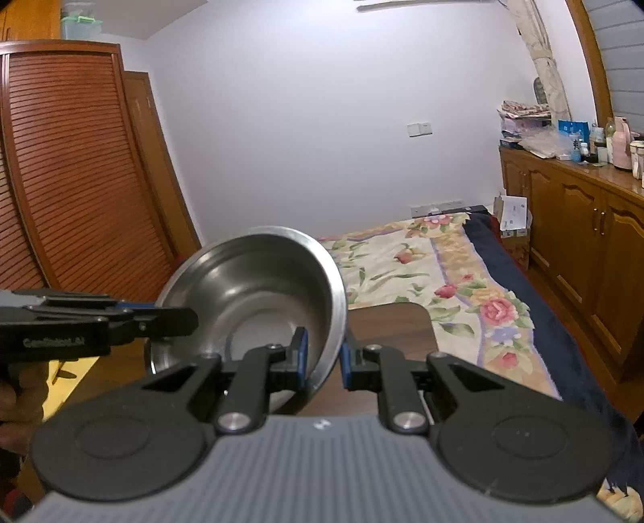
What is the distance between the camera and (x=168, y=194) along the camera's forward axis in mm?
2119

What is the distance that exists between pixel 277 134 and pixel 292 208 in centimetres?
57.7

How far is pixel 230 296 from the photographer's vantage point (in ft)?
0.649

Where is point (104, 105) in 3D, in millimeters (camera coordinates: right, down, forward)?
(-1041, -754, 970)

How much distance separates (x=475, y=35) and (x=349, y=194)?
1597mm

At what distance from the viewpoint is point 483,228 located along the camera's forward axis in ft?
3.852

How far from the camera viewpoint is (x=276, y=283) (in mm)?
193

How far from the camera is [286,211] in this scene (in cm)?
226.9

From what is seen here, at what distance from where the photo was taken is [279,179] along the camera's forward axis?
2161mm

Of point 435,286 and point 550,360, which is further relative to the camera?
point 435,286

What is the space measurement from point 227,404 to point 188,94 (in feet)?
8.366

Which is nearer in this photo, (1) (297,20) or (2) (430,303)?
(2) (430,303)

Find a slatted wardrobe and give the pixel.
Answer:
[73,181]

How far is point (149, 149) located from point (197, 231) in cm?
85.7

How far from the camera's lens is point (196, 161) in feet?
7.120

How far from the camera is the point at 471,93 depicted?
166.4cm

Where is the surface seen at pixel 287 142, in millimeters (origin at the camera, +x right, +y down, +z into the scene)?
(-267, -888, 2025)

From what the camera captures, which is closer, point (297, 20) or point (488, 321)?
point (488, 321)
